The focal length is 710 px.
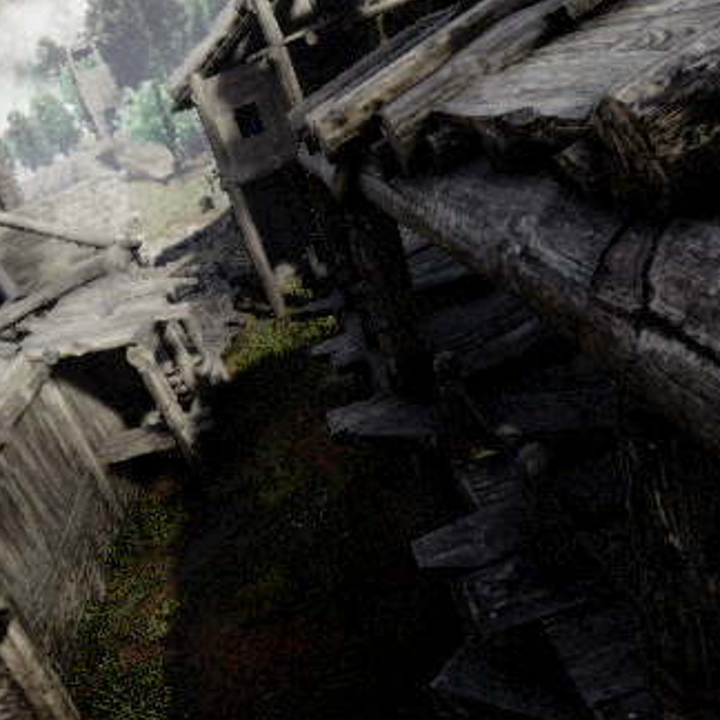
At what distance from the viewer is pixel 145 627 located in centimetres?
1178

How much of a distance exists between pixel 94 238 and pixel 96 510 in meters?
10.5

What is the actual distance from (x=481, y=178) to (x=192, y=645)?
978 centimetres

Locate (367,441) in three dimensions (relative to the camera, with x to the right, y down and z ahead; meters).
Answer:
(0.04, 0.67, 6.36)

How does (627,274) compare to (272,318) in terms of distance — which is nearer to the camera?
(627,274)

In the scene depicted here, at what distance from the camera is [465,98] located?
3.74 m

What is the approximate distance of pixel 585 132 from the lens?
2.40 meters

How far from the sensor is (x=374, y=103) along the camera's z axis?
5748 millimetres

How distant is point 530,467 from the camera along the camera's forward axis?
4.03 m

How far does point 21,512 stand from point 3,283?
10116 millimetres

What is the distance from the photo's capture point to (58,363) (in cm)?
1502

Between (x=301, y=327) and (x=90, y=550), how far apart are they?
28.6ft

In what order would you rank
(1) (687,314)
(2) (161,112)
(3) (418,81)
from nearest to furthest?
(1) (687,314) → (3) (418,81) → (2) (161,112)

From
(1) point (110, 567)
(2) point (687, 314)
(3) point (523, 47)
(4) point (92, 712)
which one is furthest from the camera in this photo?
(1) point (110, 567)

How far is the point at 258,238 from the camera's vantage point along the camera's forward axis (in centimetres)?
2156

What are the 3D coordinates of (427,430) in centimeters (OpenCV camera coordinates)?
(52, 54, 603)

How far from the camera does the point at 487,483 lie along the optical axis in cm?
534

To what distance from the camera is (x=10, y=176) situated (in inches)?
1285

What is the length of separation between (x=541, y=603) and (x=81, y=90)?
70.5m

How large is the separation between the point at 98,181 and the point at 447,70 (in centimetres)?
2883

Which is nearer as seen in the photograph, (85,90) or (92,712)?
(92,712)

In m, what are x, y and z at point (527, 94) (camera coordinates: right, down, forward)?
(0.70, -1.14, 3.02)

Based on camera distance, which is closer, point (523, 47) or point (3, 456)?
point (523, 47)
